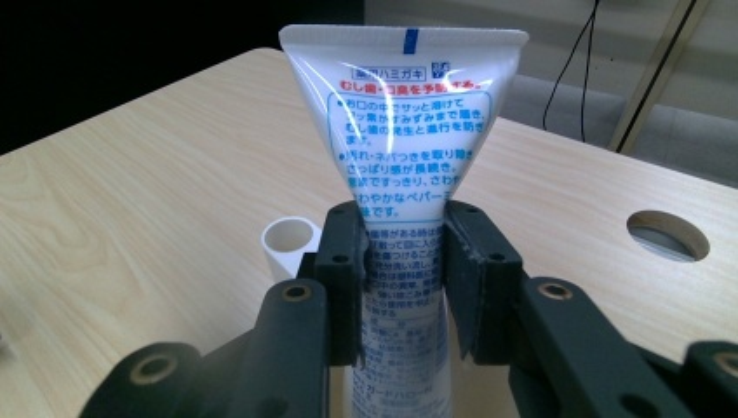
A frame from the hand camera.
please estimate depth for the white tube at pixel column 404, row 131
It's roughly 9.4cm from the lens.
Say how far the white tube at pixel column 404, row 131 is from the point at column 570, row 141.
About 32.4cm apart.
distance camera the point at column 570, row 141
Approximately 35.8cm.
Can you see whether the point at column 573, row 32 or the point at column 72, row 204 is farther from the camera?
The point at column 573, row 32 lies farther out.
